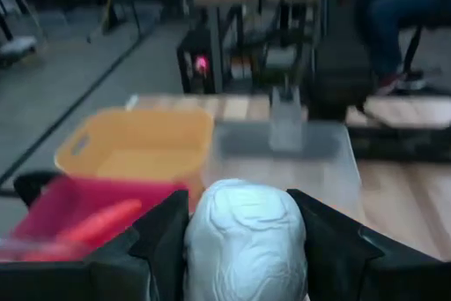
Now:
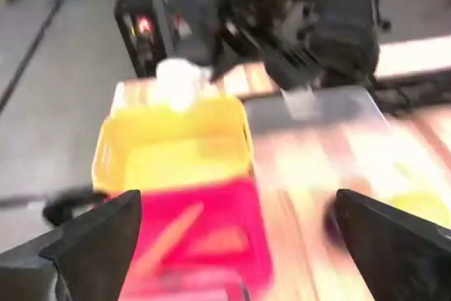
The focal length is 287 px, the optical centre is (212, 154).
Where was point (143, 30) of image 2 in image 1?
[199, 68]
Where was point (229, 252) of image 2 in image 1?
hidden
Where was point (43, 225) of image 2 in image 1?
hidden
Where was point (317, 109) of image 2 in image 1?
[297, 142]
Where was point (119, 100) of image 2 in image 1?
[130, 106]
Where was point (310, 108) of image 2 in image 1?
[290, 139]
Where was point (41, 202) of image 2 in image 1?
hidden
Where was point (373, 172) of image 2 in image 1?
hidden
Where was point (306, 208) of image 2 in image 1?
hidden
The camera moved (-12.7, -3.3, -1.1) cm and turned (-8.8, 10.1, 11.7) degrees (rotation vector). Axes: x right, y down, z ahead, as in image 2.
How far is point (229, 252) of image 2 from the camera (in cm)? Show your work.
In image 1: hidden, so can't triangulate
Depth: about 31.9 cm
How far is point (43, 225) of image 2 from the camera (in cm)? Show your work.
In image 1: hidden, so can't triangulate
Depth: about 137.6 cm
